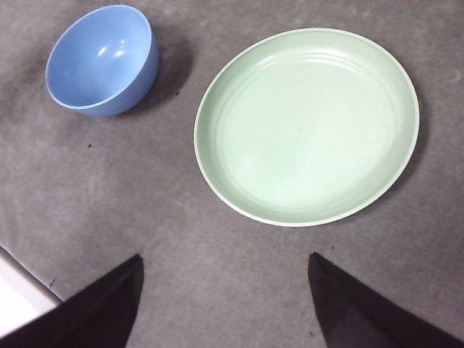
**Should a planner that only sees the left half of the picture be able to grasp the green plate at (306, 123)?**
no

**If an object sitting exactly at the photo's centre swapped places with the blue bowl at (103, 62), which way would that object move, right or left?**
left

